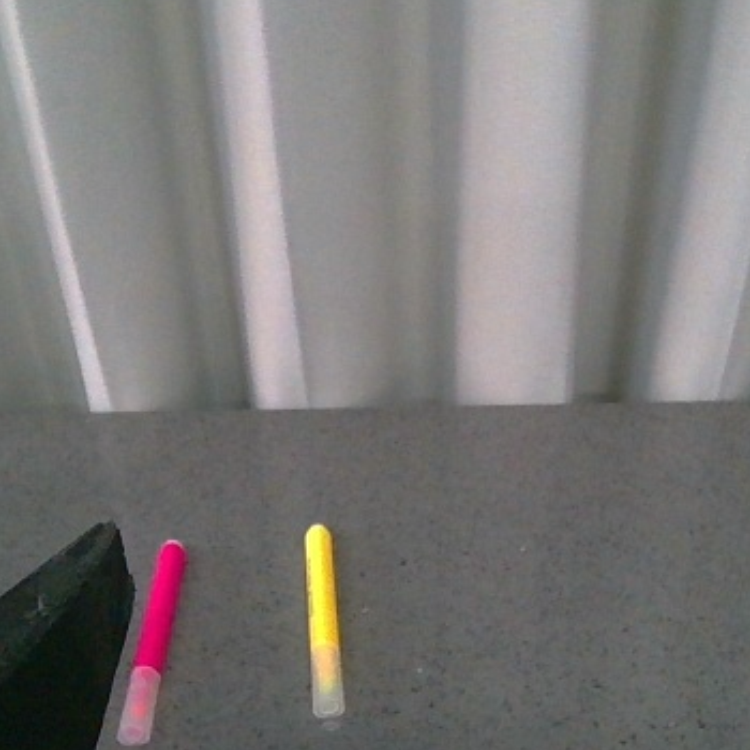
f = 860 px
(1) How far must the end effector move forward until its tips are level with the pink pen?
Solution: 8.8 in
(2) how much up/down does the arm need to go, in the gripper frame, to face the pink pen straight on
Solution: 11.1 in down
(3) Relative to my gripper, is the pink pen on the left or the right?
Solution: Left
